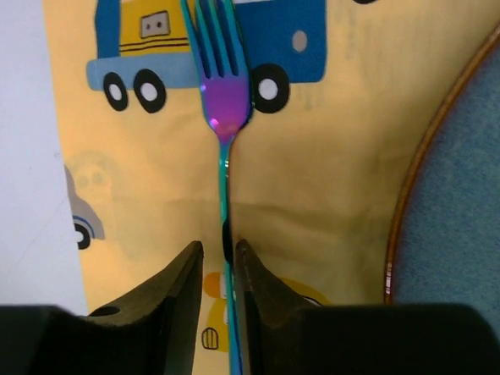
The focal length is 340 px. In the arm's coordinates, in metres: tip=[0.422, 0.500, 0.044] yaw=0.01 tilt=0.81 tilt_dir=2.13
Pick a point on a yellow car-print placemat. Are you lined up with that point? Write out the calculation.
Yellow car-print placemat: pixel (314, 195)
Spot straight below the gripper: (221, 247)
Offset right in the image ≈ 0.041 m
Offset up in the image ≈ 0.028 m
Image right, in the arm's axes = (cos(yaw), sin(yaw)) = (cos(0.01), sin(0.01)) = (1.000, 0.010)
Image up, in the arm's axes = (-sin(yaw), cos(yaw)) = (-0.010, 1.000)
Move = offset right · image right + offset up · image up = 0.041 · (1.000, 0.010) + 0.028 · (-0.010, 1.000) = (0.041, 0.028) m
Target = tip + move = (0.422, 0.500) + (0.041, 0.028) = (0.463, 0.528) m
Length of the move = √(0.041² + 0.028²) = 0.050 m
Lined up (within 0.02 m)? 0.050 ≥ 0.02, so no
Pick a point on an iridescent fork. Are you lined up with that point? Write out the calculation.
Iridescent fork: pixel (226, 109)
Spot straight below the gripper: (221, 247)
Offset right in the image ≈ 0.007 m
Offset up in the image ≈ 0.060 m
Image right, in the arm's axes = (cos(yaw), sin(yaw)) = (cos(0.01), sin(0.01)) = (1.000, 0.010)
Image up, in the arm's axes = (-sin(yaw), cos(yaw)) = (-0.010, 1.000)
Move = offset right · image right + offset up · image up = 0.007 · (1.000, 0.010) + 0.060 · (-0.010, 1.000) = (0.006, 0.060) m
Target = tip + move = (0.422, 0.500) + (0.006, 0.060) = (0.428, 0.560) m
Length of the move = √(0.006² + 0.060²) = 0.060 m
Lined up (within 0.02 m)? 0.060 ≥ 0.02, so no
